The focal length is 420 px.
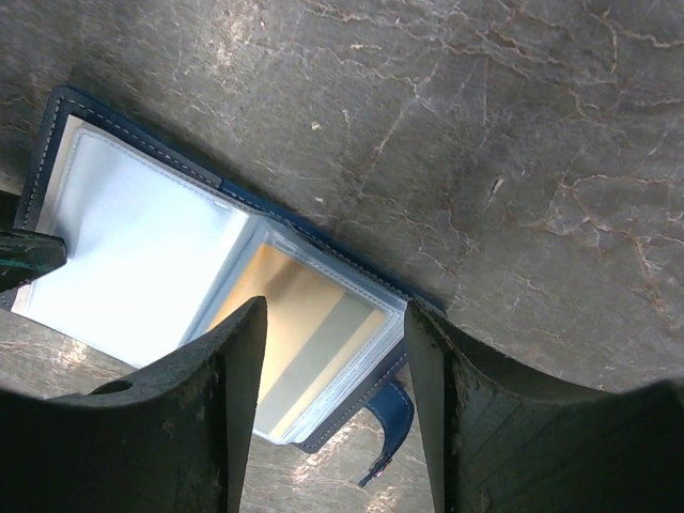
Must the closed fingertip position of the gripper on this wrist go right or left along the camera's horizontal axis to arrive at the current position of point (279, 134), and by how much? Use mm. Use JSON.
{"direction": "left", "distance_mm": 18}

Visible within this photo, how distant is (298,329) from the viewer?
0.538ft

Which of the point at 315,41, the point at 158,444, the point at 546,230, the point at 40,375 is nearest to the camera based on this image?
the point at 158,444

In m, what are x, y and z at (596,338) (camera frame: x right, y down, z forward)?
(0.106, 0.033, 0.171)

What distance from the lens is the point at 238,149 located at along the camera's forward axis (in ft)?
0.48

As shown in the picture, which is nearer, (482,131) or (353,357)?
(482,131)

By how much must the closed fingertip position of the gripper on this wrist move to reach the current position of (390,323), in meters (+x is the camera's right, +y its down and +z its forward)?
(0.022, 0.008, 0.014)

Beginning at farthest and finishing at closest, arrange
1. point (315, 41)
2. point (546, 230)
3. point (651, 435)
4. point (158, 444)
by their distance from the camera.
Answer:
point (546, 230), point (315, 41), point (158, 444), point (651, 435)

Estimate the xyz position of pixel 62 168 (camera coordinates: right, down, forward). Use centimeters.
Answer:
(-9.6, -3.1, 14.3)

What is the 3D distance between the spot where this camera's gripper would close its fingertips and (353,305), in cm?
1.2

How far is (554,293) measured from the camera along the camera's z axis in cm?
16.2

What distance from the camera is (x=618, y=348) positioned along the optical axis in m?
0.17

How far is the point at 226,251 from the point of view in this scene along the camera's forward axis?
0.15 metres

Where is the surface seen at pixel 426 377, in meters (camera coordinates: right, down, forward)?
(0.024, 0.033, 0.115)

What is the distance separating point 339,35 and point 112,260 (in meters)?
0.12

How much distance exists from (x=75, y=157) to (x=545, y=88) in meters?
0.16

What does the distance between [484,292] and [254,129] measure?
4.15 inches

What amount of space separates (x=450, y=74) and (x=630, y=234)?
0.287 ft

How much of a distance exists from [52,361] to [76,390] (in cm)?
1.9

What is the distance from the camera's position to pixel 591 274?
0.16m

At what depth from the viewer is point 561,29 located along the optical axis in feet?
0.40

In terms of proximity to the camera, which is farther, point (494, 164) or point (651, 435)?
point (494, 164)

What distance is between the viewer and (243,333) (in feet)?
0.37

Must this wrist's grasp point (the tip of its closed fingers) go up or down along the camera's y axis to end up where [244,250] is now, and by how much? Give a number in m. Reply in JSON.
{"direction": "up", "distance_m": 0.020}

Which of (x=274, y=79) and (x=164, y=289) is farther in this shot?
(x=164, y=289)

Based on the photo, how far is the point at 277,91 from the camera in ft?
0.44
